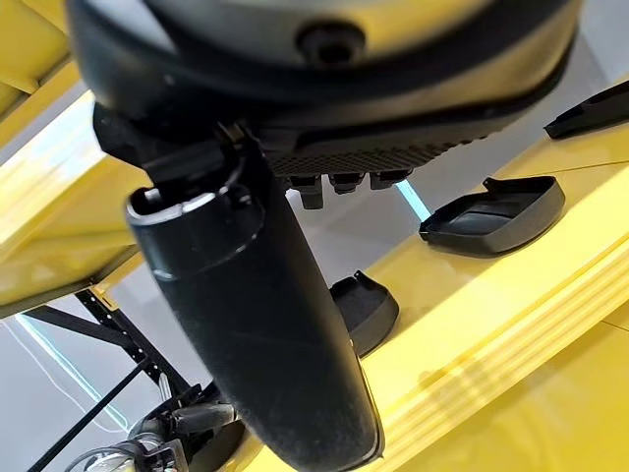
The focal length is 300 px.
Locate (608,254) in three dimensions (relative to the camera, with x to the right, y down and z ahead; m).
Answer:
(0.289, 0.009, 0.288)

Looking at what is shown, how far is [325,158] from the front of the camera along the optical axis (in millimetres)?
67

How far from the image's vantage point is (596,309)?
0.928 feet

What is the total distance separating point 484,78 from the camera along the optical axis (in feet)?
0.153

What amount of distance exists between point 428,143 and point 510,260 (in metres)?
0.391

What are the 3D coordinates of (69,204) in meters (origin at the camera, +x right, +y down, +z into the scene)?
(-0.228, -0.039, 0.279)

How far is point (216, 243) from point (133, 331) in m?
0.829

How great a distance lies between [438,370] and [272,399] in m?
0.277

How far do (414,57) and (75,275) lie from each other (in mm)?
743

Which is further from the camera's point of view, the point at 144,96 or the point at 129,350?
the point at 129,350

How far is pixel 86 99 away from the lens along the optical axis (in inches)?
10.18

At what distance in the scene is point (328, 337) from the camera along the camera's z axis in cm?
7.2

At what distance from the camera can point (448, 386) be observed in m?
0.287

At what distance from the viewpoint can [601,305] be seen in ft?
0.927

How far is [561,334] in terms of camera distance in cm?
28.4

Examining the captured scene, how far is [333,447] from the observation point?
0.087 metres

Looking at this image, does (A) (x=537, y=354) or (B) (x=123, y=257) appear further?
(B) (x=123, y=257)

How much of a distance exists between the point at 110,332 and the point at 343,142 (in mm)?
837

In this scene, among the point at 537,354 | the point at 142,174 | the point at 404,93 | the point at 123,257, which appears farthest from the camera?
the point at 123,257

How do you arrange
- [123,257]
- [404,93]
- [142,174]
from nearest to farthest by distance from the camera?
[404,93] → [142,174] → [123,257]

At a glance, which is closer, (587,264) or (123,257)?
(587,264)

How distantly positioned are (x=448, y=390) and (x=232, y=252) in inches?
11.99

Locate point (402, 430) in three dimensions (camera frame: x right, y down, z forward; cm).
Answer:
(8.7, 18.0, 28.9)
